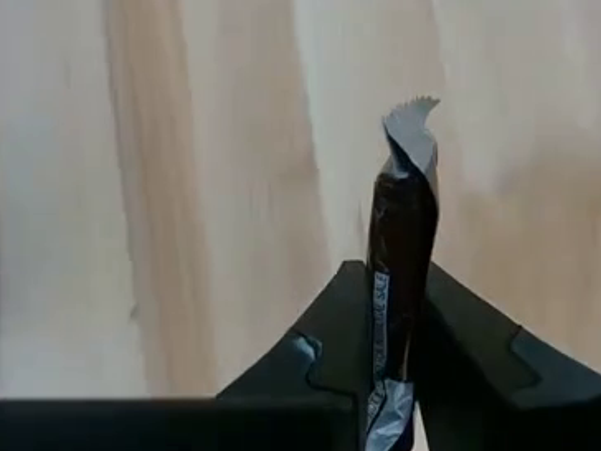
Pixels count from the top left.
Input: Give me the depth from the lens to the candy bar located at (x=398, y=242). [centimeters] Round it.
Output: Roughly 8 centimeters from the viewpoint.
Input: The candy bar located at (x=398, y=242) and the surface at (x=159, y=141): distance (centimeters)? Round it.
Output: Just about 14 centimeters.
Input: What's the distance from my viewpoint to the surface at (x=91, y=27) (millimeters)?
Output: It's 216 millimeters away.
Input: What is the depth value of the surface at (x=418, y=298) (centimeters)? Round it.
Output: That's 9 centimeters.
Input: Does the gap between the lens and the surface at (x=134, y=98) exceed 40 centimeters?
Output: no
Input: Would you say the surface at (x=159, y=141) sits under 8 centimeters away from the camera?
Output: no
